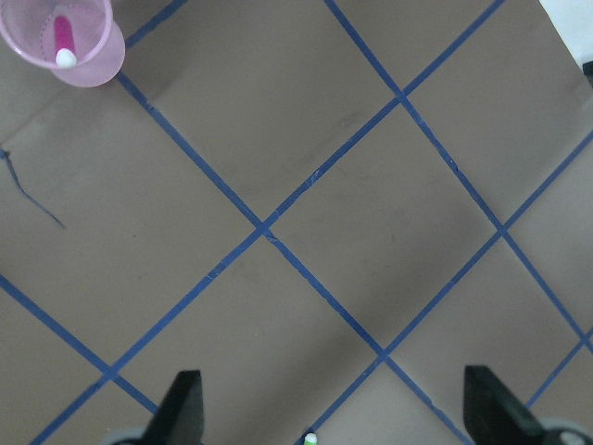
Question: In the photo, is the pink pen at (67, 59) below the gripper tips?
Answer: No.

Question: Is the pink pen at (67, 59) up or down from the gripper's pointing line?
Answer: Shift up.

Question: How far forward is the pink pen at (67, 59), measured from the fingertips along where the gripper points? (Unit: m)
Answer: About 0.21 meters along the axis.

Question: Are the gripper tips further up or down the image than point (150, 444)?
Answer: The gripper tips are further up in the image.

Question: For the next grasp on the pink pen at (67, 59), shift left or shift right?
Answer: Looks like left.

